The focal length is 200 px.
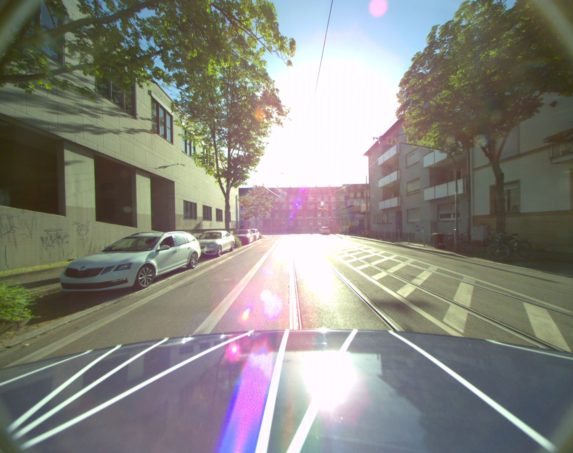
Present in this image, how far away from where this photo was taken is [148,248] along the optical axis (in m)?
7.05

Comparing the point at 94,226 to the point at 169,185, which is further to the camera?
the point at 169,185

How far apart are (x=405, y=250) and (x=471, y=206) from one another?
4.96 metres

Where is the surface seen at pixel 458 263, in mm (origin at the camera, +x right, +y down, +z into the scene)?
(7431, 1535, 8759)

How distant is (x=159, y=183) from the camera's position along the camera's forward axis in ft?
53.8

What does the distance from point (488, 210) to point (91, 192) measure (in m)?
21.7

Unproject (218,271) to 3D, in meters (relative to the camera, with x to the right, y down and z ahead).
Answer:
(-2.74, 1.70, 7.99)

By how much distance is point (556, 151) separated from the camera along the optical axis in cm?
905

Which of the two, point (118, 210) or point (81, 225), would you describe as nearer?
point (81, 225)

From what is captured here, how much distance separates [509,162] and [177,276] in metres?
17.4

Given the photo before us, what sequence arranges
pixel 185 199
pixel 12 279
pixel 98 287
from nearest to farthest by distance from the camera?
pixel 98 287
pixel 12 279
pixel 185 199

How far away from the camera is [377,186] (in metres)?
27.8

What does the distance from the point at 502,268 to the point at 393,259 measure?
3778 millimetres

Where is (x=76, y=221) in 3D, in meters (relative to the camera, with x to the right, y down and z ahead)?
(-9.28, -0.31, 8.83)

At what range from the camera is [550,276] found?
6.63m

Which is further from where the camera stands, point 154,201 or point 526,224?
point 154,201

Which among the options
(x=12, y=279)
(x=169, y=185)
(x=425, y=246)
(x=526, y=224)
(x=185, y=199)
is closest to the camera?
(x=12, y=279)

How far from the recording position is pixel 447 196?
1487 centimetres

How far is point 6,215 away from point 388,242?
899 inches

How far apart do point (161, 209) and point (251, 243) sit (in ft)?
28.1

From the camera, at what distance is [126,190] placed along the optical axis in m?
16.5

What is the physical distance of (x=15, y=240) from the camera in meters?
6.86

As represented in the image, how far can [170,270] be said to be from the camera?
652 centimetres
